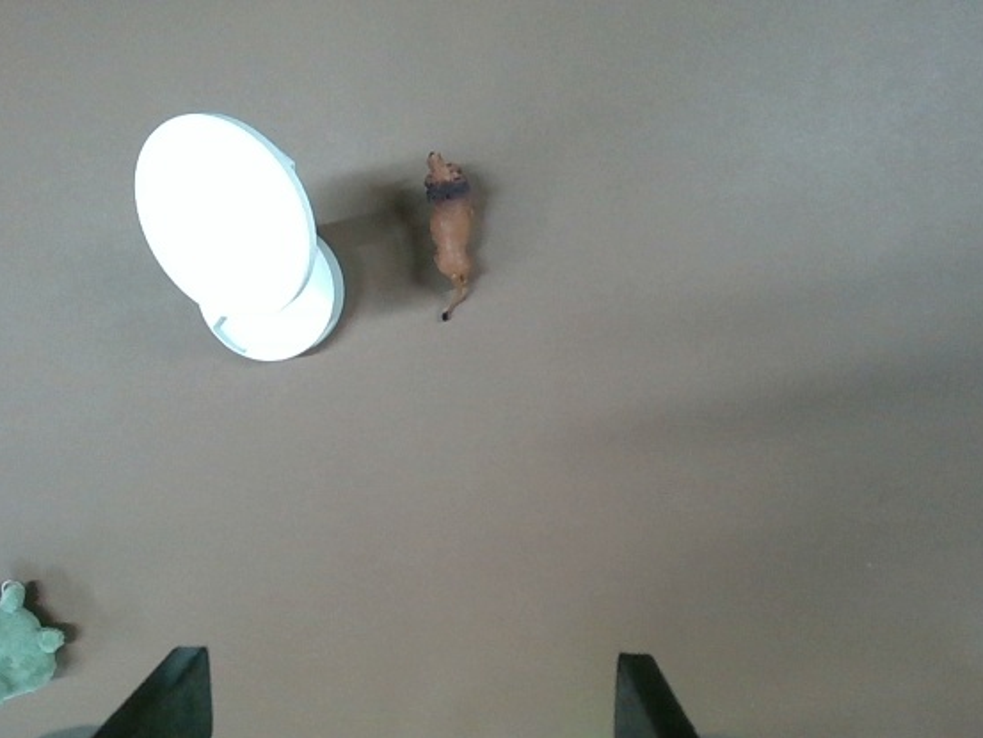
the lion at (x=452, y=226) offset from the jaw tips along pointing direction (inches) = 15
